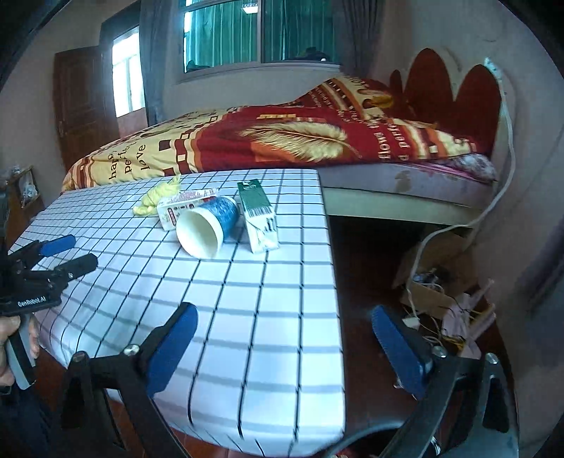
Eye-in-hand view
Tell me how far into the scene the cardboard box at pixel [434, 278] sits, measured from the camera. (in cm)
about 72.8 centimetres

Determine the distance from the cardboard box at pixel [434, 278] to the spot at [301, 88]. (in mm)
about 1788 millimetres

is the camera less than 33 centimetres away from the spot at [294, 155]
no

